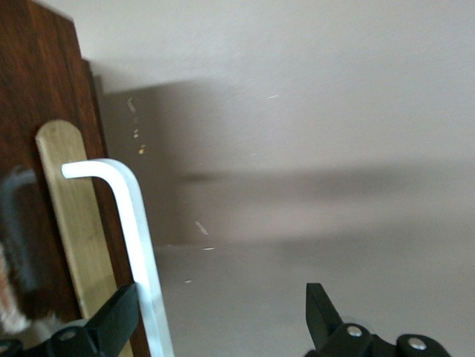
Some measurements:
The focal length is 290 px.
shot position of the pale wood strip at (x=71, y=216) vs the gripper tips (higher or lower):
Higher.
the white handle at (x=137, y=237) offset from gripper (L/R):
0.041m left.
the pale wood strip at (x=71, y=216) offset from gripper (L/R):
0.080m left.
